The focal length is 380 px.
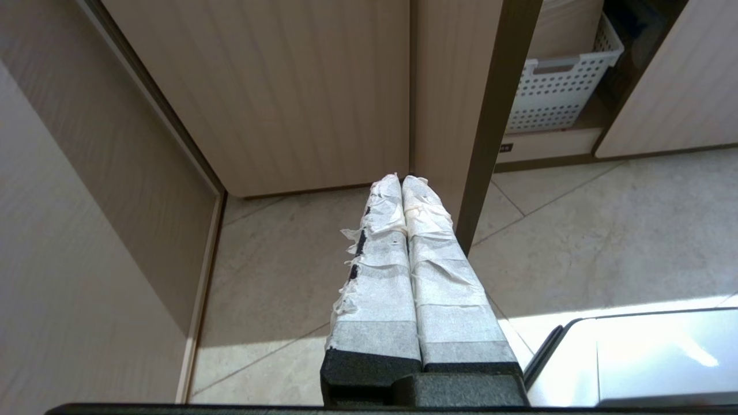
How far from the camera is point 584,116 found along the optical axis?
2.877 ft

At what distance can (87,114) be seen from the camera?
1.697 ft

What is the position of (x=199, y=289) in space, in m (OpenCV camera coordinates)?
(-0.353, 0.161, 0.780)

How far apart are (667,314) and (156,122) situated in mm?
855

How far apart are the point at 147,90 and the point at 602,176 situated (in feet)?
3.246

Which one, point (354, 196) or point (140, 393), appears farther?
point (354, 196)

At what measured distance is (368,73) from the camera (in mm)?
628

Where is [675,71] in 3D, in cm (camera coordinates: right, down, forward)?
(55.9, -25.6, 67.4)

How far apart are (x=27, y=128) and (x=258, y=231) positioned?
49.9cm

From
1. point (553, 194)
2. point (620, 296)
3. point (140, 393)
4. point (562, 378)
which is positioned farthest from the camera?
point (553, 194)

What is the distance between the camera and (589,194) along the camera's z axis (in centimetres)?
87.0

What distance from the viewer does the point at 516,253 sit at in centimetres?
80.4

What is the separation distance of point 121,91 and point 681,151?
121.0 cm

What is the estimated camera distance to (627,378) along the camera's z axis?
1.409 ft

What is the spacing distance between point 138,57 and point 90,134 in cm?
14.0

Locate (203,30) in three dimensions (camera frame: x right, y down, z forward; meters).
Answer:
(-0.240, -0.264, 0.542)

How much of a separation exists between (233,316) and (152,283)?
7.61 inches

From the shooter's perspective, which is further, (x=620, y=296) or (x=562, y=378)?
(x=620, y=296)

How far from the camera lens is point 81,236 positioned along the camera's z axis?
19.12 inches

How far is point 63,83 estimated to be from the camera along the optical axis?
18.97 inches

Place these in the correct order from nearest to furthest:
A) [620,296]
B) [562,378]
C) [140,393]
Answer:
[562,378] → [140,393] → [620,296]

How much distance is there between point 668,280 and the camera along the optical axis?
2.422 feet

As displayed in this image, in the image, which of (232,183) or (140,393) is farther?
(232,183)
